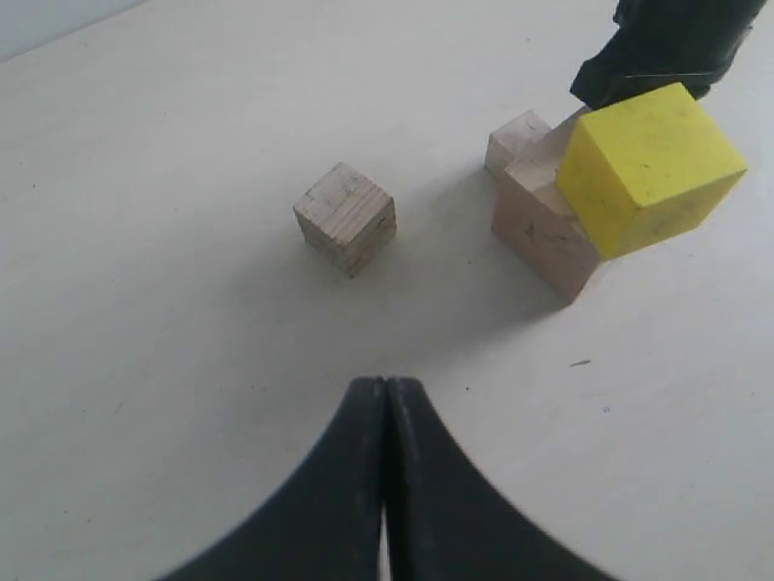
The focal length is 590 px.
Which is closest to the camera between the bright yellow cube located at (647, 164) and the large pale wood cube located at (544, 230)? the bright yellow cube
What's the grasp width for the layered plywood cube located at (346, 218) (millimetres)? 67 millimeters
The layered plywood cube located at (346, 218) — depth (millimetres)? 396 millimeters
